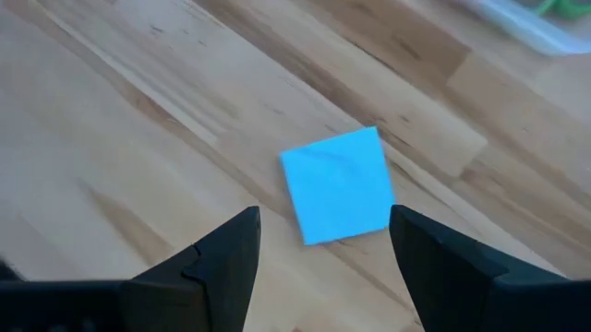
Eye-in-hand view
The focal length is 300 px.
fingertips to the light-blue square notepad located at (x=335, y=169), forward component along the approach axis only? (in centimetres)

~11.9 centimetres.

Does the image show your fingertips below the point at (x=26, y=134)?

Yes.

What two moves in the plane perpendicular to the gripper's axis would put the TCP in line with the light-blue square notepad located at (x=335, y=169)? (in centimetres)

1.7 centimetres to the right, 2.7 centimetres down.

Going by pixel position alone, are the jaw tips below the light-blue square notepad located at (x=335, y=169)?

Yes.

